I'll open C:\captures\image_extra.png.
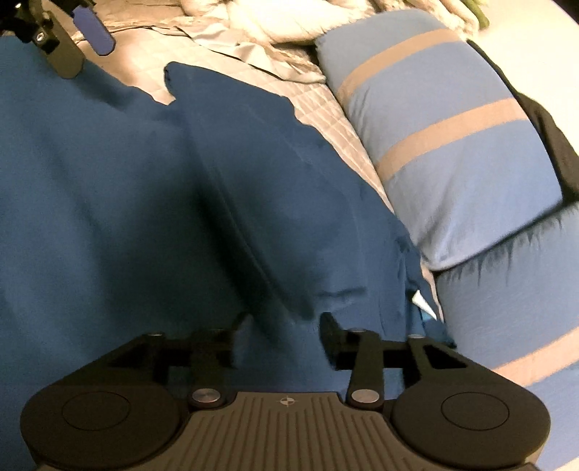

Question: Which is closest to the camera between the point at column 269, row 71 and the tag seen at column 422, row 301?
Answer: Looks like the tag seen at column 422, row 301.

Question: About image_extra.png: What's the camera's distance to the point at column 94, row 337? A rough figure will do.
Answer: Around 116mm.

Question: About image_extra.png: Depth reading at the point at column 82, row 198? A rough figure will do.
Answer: About 136mm.

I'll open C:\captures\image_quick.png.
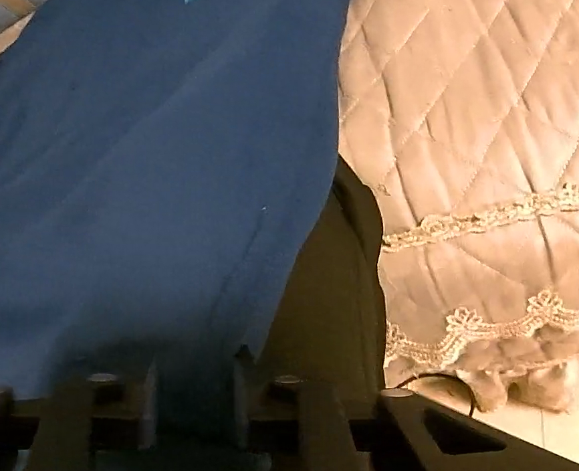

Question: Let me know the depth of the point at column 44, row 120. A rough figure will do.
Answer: The camera is 459mm from the point at column 44, row 120.

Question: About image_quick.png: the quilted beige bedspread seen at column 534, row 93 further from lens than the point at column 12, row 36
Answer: no

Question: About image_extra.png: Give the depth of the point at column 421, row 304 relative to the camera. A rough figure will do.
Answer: The point at column 421, row 304 sits about 293mm away.

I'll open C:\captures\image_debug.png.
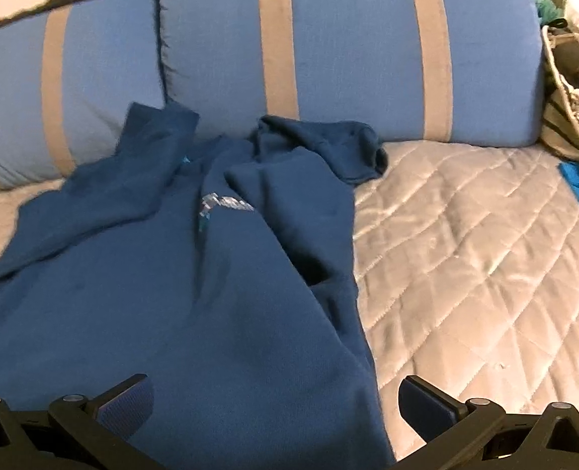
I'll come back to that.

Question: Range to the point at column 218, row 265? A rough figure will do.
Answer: Approximately 289mm.

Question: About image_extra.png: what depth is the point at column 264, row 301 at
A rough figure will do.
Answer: About 188mm from the camera.

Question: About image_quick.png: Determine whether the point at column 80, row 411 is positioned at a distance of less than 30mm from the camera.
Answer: no

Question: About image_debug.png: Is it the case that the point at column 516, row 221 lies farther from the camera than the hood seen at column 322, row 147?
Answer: no

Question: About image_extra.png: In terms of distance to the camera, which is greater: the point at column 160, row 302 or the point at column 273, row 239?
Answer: The point at column 273, row 239, I'd say.

